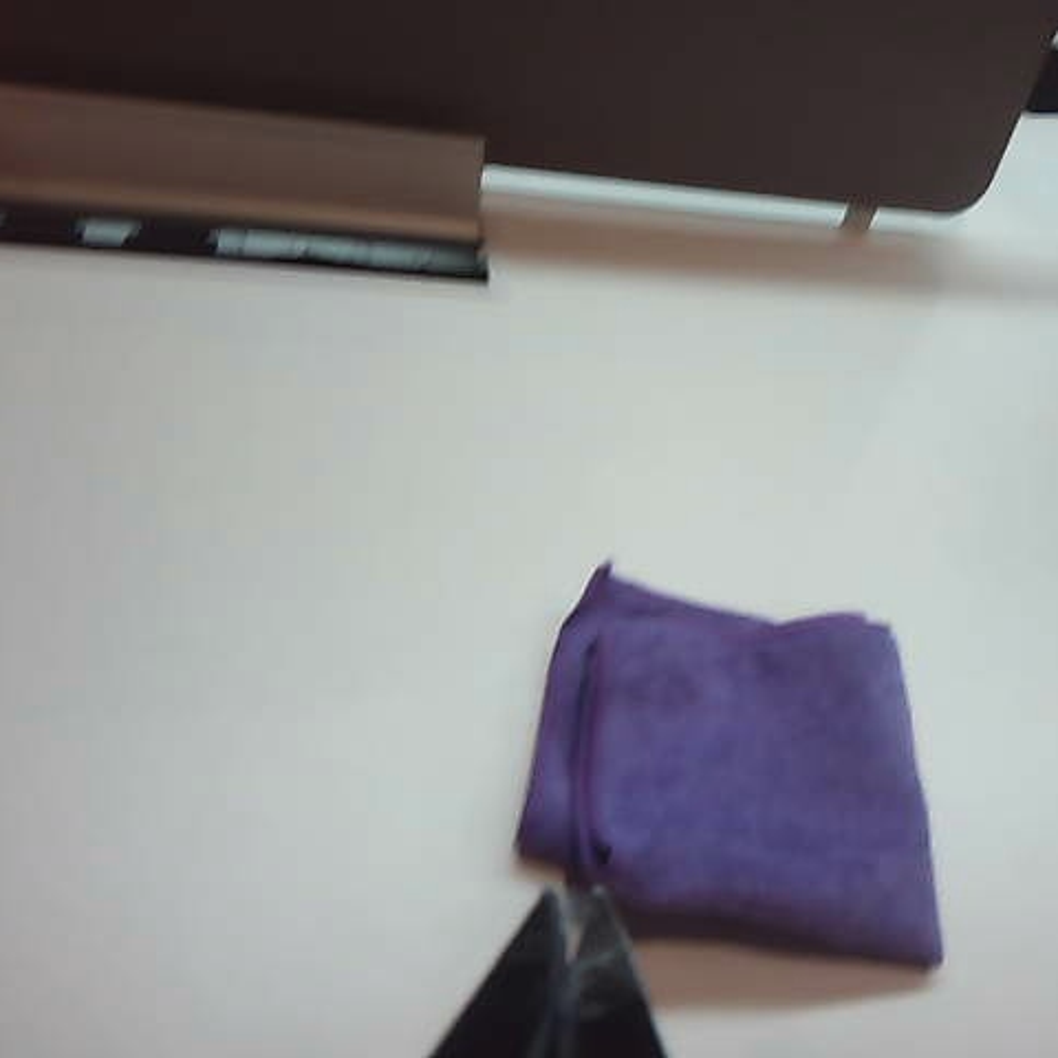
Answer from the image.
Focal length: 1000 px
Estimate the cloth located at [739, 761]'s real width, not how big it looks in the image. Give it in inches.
6.1 in.
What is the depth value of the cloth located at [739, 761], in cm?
40.5 cm.
